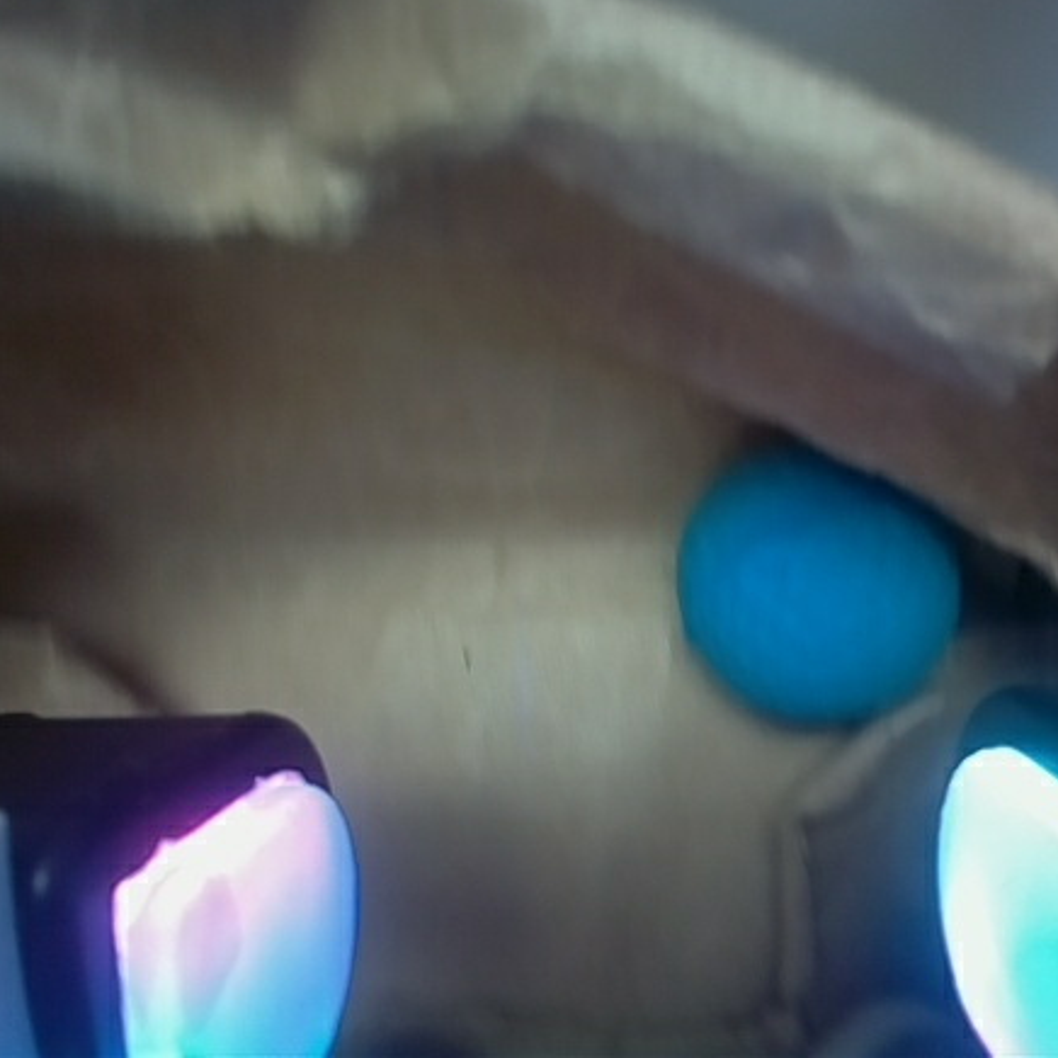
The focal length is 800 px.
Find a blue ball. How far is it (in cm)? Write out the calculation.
Pixel: (816, 573)
Edges: (688, 529), (940, 655)
Size in the image = sqrt((940 - 688)^2 + (655 - 529)^2) = 282 px
Actual size: about 3.9 cm
Depth = focal length * actual size / size in the image = 800 * 3.9 / 282 = 11.1 cm
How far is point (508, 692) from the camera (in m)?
0.13
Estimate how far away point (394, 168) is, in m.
0.07
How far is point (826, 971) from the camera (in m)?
0.12
